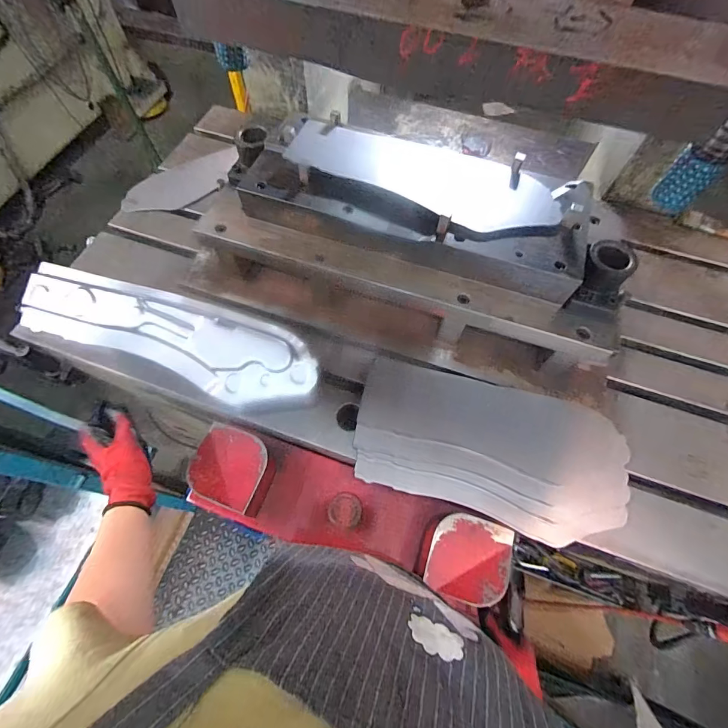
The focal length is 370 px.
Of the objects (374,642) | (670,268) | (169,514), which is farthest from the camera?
(169,514)

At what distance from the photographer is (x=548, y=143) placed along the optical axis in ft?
5.077

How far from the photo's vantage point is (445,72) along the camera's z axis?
172.7 cm

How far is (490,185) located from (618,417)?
49.2 cm

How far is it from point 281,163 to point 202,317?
28.2cm

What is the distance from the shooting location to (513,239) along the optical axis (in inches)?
21.84

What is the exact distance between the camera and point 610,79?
1.057 feet

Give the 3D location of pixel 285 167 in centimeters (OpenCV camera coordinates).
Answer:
(-12.8, -31.9, 59.6)

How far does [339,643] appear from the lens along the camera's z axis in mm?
251

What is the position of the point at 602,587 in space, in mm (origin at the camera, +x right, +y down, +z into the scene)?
(534, 500, 821)

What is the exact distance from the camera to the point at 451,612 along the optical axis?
1.059ft

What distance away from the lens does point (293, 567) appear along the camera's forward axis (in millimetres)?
303

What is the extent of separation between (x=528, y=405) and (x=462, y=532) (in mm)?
262

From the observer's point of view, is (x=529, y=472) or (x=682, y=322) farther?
(x=682, y=322)

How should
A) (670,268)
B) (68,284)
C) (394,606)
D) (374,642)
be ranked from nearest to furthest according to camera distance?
(374,642) → (394,606) → (68,284) → (670,268)

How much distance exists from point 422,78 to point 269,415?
6.085ft

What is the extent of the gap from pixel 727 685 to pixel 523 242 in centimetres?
174.9

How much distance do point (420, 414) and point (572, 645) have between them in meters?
1.492

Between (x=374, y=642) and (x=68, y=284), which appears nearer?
(x=374, y=642)

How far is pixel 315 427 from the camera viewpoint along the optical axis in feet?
2.231

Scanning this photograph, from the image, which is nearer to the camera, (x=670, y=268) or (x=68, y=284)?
(x=68, y=284)

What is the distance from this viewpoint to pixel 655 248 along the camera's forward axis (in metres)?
0.893

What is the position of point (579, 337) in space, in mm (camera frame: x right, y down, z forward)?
(344, -42, 586)
